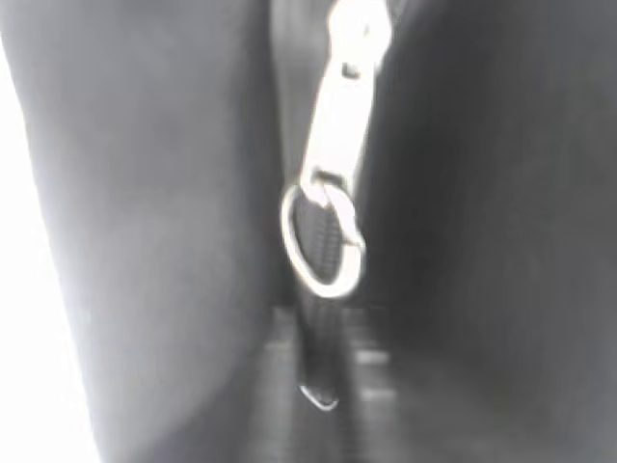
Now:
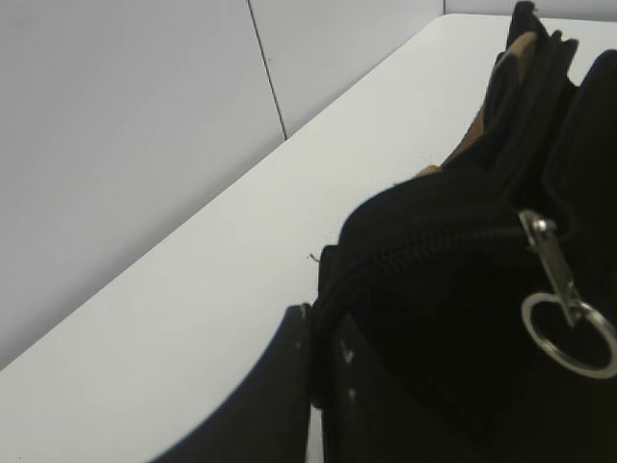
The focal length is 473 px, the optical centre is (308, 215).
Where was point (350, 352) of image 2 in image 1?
on the gripper
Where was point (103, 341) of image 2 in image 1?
out of view
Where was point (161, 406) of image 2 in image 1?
out of view
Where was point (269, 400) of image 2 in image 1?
on the gripper
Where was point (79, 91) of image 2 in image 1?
out of view
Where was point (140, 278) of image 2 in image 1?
out of view
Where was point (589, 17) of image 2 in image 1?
out of view
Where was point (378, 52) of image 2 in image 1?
out of view
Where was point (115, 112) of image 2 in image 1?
out of view
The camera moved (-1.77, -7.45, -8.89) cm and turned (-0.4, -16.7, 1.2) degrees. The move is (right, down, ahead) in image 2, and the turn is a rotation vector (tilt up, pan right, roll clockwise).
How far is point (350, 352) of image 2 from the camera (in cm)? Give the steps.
Same point in image 1: it moves with the camera, so can't triangulate
Estimated depth ≈ 9.2 cm
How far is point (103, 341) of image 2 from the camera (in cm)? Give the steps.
Same point in image 1: out of view, so can't triangulate
Estimated depth ≈ 33.5 cm
